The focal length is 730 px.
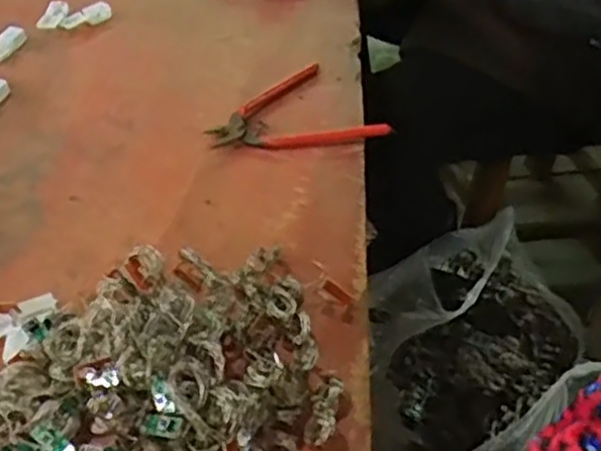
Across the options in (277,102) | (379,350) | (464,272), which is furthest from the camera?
(464,272)

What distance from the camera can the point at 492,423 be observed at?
2.839 feet

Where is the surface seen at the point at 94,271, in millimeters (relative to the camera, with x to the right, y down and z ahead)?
(-140, 31, 492)

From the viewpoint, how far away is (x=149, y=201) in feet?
1.806

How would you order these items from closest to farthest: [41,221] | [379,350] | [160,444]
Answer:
[160,444], [41,221], [379,350]

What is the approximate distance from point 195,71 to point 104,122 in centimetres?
11.2

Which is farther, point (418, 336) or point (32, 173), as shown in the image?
point (418, 336)

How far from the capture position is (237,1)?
0.788 m

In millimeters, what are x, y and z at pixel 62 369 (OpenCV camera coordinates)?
(-129, 78, 390)

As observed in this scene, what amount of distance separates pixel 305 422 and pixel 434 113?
2.233 ft

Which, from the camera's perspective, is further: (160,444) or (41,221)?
(41,221)

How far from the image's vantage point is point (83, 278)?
0.489m

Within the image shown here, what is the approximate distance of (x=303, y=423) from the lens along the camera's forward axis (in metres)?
0.404

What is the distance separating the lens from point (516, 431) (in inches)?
26.09

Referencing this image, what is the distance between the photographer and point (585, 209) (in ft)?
4.152

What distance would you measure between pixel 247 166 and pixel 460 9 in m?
0.466

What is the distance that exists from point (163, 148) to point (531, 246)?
86.2 centimetres

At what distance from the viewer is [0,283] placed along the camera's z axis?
0.485 meters

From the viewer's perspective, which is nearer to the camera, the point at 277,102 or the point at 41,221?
the point at 41,221

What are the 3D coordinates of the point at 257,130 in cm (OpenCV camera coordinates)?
(-3.6, -7.8, 60.8)

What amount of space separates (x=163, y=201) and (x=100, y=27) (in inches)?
11.09

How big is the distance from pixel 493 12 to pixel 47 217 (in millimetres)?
587

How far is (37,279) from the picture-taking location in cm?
48.9
